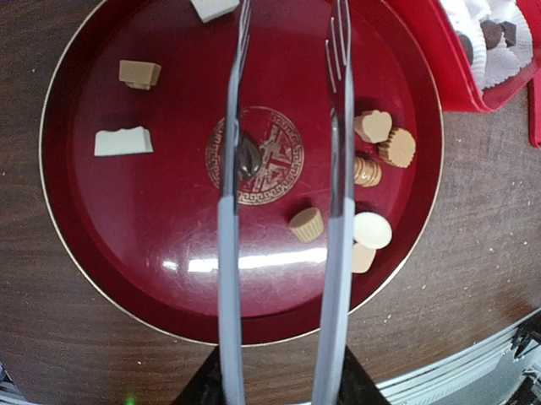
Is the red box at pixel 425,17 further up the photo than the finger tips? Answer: Yes.
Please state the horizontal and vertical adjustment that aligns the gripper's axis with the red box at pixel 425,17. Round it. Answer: 4 inches right and 6 inches up.
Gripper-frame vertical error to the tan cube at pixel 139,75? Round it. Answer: 4 inches up.
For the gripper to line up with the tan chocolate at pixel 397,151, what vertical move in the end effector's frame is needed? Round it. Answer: 2 inches up.
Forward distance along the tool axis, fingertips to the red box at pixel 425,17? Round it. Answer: 5 inches.
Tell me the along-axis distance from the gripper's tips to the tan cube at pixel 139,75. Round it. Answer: 4 inches.
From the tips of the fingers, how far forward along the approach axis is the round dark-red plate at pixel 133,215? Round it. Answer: 4 inches.
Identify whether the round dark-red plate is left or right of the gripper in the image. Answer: Left.
